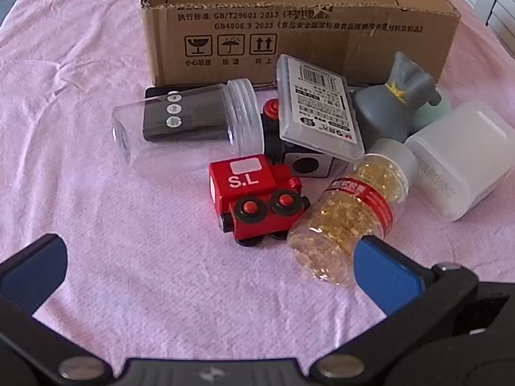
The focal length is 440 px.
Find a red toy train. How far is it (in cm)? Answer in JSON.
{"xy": [257, 197], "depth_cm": 25.0}
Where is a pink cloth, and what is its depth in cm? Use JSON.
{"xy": [20, 162], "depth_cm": 30.2}
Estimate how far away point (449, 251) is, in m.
0.249
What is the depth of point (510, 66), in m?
0.386
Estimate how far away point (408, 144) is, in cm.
27.3
